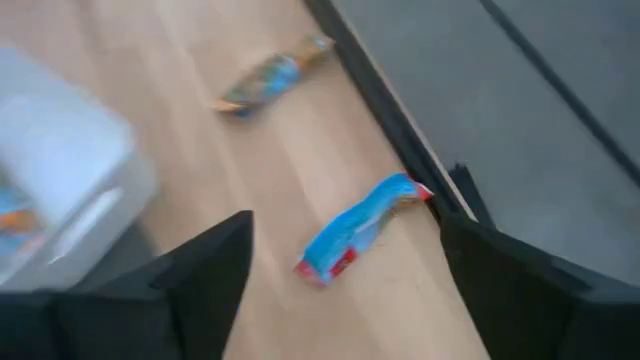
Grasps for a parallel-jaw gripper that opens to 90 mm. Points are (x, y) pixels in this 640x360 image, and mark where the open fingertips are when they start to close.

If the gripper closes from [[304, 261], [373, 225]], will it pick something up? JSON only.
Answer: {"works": false, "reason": "too_narrow"}

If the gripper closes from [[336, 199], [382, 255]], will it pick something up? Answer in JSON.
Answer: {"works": true}

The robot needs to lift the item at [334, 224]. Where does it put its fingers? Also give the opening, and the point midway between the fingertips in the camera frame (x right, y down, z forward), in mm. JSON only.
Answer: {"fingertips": [[338, 202], [380, 251]], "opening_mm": 56, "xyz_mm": [35, 43, 289]}

